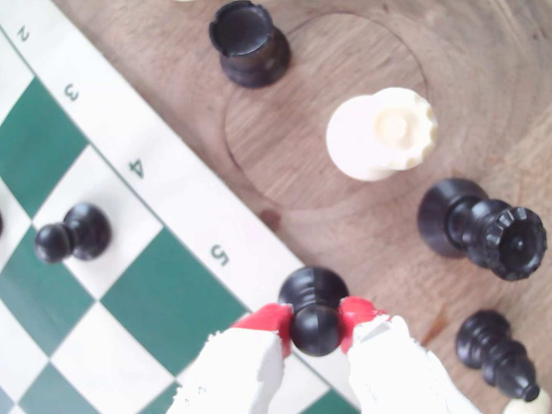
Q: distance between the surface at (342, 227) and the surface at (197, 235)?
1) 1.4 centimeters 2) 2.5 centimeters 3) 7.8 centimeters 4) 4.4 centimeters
4)

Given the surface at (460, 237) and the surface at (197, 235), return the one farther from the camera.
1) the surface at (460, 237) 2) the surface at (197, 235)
2)

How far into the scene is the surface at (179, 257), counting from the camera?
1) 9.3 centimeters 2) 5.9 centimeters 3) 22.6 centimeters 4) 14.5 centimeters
4)

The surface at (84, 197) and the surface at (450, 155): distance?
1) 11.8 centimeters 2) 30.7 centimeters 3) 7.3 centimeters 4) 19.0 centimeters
1)

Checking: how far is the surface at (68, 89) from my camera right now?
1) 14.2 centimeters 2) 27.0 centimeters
1)

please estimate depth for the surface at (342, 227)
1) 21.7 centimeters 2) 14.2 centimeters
2)

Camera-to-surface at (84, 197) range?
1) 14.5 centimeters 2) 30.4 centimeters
1)

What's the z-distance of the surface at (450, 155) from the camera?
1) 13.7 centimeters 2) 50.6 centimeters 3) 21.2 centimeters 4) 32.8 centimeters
1)

